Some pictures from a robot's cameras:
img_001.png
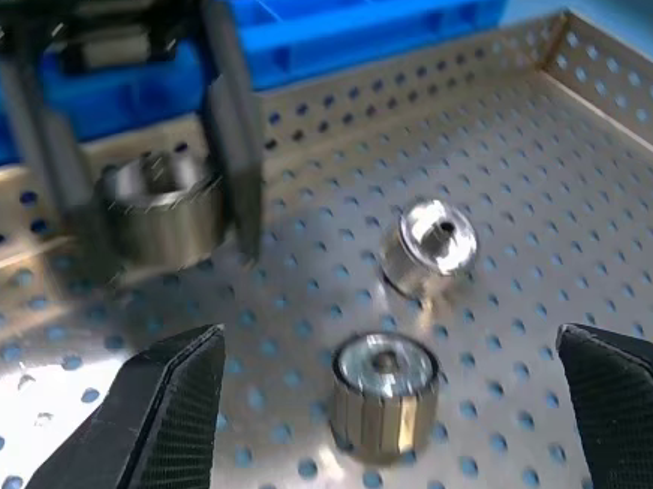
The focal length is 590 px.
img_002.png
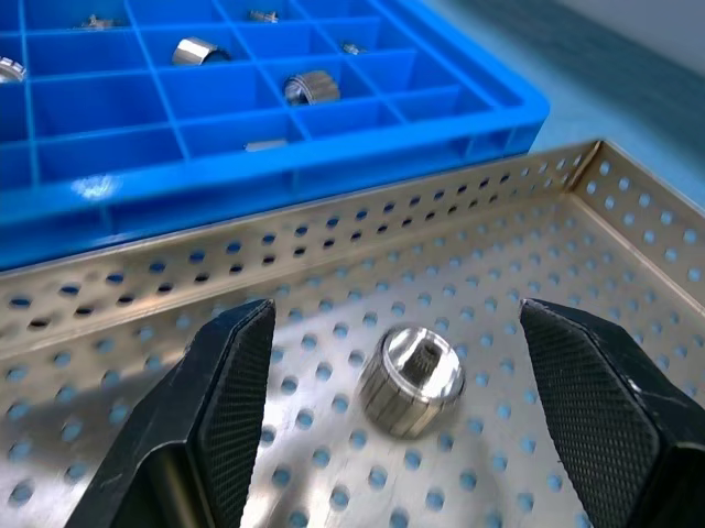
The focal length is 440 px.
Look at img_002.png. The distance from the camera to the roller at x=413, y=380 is 14.8 centimetres.
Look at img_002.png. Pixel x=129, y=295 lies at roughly 16.5 centimetres from the camera.
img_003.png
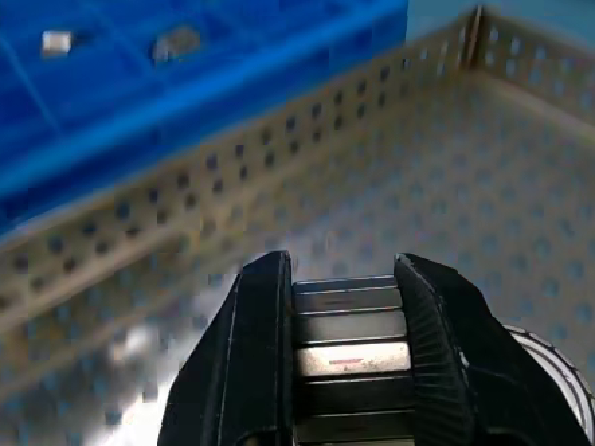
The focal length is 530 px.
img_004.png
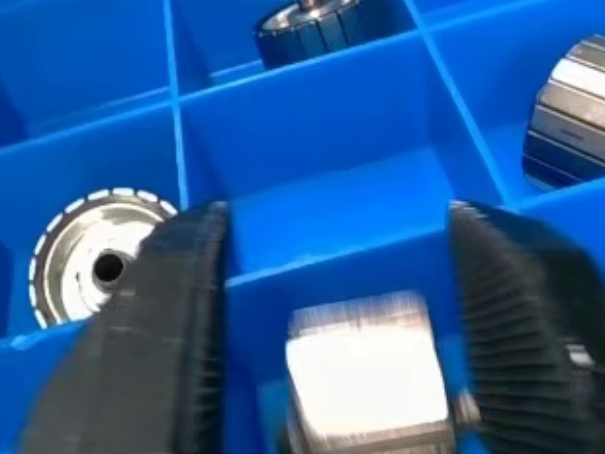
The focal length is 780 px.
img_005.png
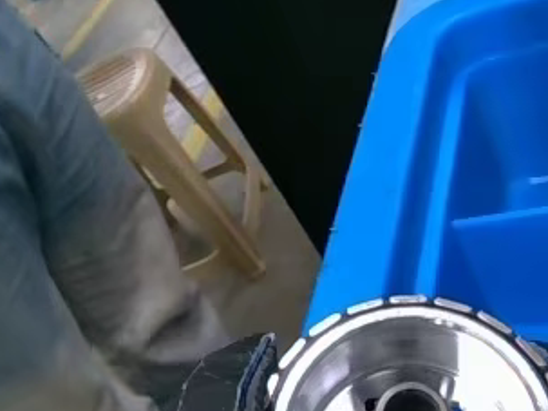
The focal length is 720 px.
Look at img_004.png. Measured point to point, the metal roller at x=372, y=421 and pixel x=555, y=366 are 4.2 centimetres apart.
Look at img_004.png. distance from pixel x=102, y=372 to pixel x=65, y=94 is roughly 13.9 centimetres
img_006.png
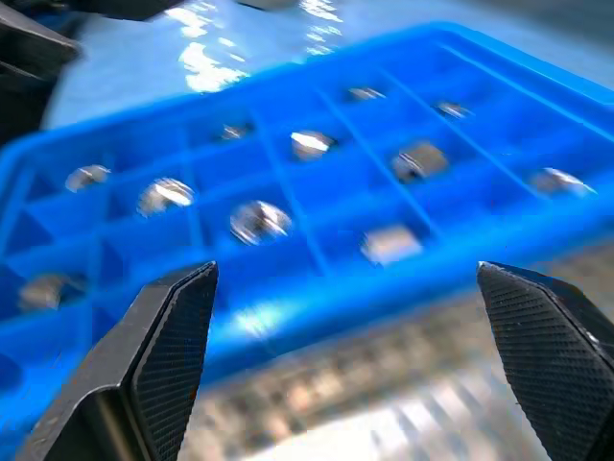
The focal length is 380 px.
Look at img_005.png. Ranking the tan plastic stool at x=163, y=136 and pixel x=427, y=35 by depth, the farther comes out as the tan plastic stool at x=163, y=136.
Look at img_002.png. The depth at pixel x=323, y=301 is 18.9 centimetres.
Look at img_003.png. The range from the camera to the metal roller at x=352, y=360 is 8.1 centimetres.
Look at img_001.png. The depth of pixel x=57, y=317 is 20.5 centimetres.
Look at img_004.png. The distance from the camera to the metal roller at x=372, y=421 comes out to 10.9 centimetres.
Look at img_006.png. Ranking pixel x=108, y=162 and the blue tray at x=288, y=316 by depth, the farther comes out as pixel x=108, y=162.
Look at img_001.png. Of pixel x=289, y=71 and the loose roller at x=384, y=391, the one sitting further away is pixel x=289, y=71.
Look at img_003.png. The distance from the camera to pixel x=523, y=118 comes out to 25.3 centimetres.
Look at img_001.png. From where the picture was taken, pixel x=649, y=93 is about 33.1 centimetres away.
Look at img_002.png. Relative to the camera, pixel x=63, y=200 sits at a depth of 13.4 centimetres.
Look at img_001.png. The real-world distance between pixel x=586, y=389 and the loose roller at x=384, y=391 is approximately 8.7 centimetres.
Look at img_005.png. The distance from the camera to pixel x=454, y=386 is 8.5 centimetres.
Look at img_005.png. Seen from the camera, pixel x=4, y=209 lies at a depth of 54.5 centimetres.
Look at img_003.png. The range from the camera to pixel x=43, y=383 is 18.7 centimetres.
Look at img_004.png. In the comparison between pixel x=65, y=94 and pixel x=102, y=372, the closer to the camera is pixel x=102, y=372.
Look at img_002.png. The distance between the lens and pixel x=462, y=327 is 19.2 centimetres.
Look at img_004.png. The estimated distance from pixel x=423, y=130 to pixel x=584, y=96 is 3.7 centimetres.
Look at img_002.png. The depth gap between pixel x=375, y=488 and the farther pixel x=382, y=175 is 4.6 centimetres.
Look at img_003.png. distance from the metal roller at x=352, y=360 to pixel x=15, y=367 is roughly 15.9 centimetres
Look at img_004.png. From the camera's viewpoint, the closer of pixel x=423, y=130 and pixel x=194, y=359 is pixel x=194, y=359.
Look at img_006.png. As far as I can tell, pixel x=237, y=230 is 19.6 centimetres from the camera.
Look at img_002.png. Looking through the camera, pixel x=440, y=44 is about 27.0 centimetres away.
